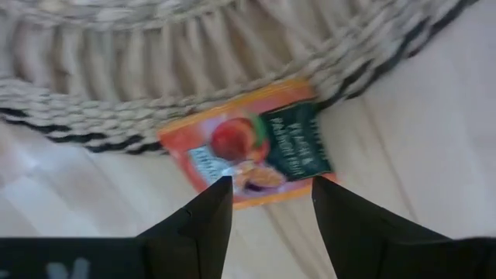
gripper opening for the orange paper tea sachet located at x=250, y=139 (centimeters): 7.1
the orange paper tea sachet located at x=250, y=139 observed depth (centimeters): 11.8
